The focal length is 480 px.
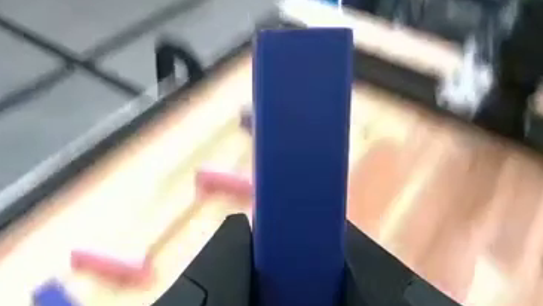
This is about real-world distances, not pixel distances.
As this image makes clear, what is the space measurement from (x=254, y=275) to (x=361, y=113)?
598 mm

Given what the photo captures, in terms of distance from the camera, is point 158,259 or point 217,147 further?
point 217,147

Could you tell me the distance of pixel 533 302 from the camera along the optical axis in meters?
0.467

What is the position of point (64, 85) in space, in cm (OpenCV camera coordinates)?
(-92.2, -30.0, 208.1)

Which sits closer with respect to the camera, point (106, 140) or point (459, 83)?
point (106, 140)

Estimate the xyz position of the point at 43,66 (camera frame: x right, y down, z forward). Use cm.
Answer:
(-106.4, -40.5, 217.6)

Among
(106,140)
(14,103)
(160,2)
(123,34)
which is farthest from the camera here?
(160,2)

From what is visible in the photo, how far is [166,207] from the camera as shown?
516mm

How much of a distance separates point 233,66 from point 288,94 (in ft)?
2.166

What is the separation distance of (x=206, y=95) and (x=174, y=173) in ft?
0.502

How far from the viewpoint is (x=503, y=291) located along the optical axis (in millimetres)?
472

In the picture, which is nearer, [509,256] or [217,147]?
[509,256]

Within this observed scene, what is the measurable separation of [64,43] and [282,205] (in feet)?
8.314

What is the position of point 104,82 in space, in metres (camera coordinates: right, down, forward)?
(-0.753, -0.317, 2.121)

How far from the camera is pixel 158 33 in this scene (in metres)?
2.456

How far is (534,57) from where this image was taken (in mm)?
582

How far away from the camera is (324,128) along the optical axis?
7.5 cm

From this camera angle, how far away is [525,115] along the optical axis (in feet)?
2.062

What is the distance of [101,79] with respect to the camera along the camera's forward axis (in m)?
2.129

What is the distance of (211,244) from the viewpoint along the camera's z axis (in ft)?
0.287

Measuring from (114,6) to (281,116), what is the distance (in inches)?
111.35

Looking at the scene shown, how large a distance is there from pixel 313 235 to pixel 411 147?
56.4 centimetres

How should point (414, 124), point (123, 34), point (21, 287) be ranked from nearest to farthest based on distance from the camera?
point (21, 287)
point (414, 124)
point (123, 34)
